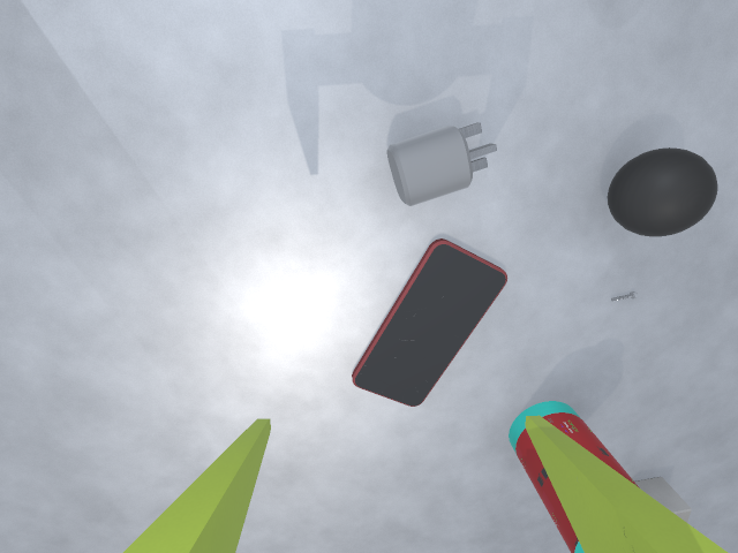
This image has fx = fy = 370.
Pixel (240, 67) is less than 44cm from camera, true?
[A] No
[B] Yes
[B] Yes
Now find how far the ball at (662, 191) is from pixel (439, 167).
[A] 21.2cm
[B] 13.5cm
[B] 13.5cm
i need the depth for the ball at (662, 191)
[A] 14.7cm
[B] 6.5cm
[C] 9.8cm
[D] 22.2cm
[D] 22.2cm
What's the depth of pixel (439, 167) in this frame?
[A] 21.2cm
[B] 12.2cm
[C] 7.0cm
[A] 21.2cm
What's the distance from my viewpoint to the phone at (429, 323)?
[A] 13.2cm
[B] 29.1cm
[B] 29.1cm
